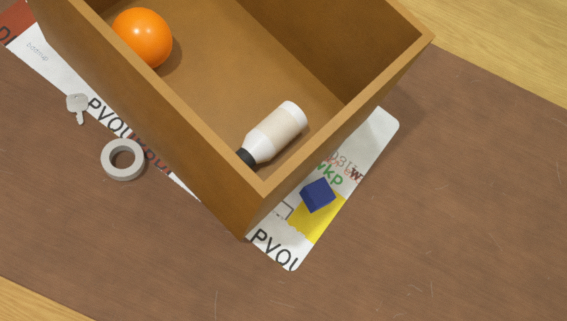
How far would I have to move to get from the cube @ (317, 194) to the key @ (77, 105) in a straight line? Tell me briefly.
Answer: distance from the cube @ (317, 194) to the key @ (77, 105) is roughly 0.337 m
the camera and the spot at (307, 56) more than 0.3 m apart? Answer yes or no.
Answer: Yes.
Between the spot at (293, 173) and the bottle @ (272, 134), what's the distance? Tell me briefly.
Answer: The direct distance between the spot at (293, 173) and the bottle @ (272, 134) works out to 0.176 m.
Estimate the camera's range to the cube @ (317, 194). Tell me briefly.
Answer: The cube @ (317, 194) has a depth from the camera of 0.645 m.
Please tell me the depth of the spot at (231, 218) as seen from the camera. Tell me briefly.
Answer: From where the picture was taken, the spot at (231, 218) is about 0.584 m away.
